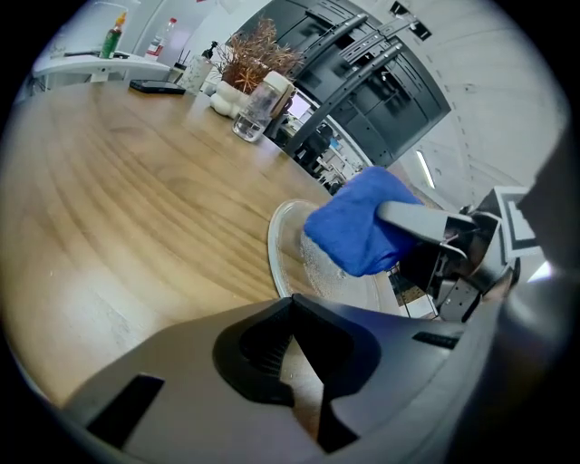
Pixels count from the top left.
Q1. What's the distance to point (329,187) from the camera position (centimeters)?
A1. Roughly 316.2 centimeters.

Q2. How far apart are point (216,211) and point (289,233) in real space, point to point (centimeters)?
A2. I'd say 9.1 centimeters.

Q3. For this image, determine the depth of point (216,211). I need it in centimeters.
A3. Roughly 12.2 centimeters.

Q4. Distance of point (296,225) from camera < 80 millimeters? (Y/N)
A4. N

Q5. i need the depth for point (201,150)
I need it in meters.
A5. Close to 0.155 meters.

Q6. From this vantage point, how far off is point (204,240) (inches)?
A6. 3.9 inches, roughly.

